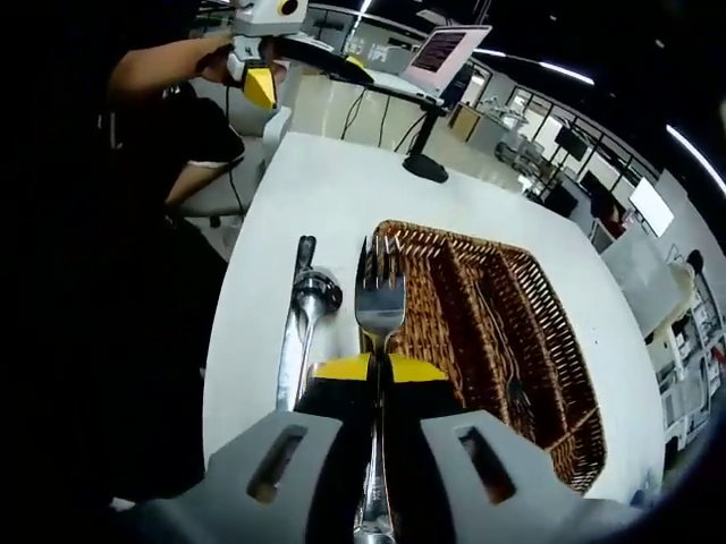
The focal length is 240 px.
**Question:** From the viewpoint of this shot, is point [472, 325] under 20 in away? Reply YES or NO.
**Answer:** YES

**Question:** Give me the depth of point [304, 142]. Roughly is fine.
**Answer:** Looks like 43 cm.

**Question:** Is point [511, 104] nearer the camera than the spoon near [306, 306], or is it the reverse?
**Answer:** Looks like the spoon near [306, 306].

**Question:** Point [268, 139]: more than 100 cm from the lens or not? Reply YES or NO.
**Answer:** NO

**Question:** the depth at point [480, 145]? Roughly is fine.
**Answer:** That's 418 cm.

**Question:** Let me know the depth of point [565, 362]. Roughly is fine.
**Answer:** It's roughly 21 cm from the lens.

